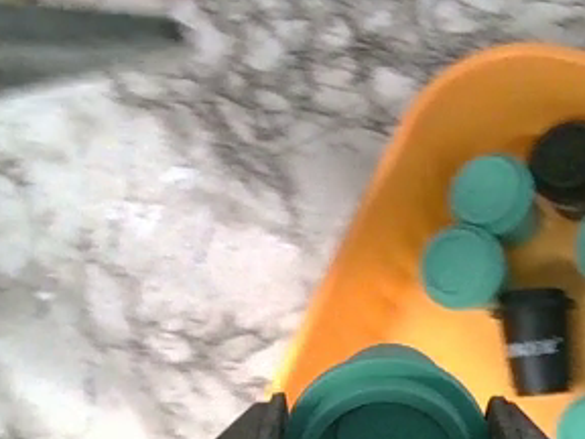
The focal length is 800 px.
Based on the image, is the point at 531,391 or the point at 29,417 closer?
the point at 531,391

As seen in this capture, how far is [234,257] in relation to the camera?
16.97 inches

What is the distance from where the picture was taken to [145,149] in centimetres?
48.7

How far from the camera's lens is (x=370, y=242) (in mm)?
336

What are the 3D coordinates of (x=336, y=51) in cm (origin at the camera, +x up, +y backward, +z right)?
(9.0, -44.9, 2.5)

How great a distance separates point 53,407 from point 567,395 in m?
0.281

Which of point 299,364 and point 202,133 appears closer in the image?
point 299,364

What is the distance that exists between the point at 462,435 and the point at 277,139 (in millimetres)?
333

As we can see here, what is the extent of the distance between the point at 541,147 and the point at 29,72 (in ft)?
0.723

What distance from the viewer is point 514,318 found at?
1.035ft

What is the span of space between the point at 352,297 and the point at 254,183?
0.412ft

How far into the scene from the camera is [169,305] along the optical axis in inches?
17.28

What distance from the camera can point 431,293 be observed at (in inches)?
12.83

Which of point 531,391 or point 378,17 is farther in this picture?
point 378,17

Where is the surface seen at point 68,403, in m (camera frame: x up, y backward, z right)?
(-0.101, -0.446, -0.122)

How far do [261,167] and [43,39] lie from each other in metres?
0.298

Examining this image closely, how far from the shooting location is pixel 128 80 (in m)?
0.513

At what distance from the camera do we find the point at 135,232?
0.468m

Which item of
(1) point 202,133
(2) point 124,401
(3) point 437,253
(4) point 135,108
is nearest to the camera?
(3) point 437,253

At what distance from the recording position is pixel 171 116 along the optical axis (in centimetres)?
48.6

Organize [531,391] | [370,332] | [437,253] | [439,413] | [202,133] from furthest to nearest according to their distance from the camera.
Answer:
[202,133] > [370,332] > [437,253] > [531,391] > [439,413]

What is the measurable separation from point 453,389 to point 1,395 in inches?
15.76

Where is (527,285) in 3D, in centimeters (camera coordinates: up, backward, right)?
(-2.9, -34.9, 10.5)
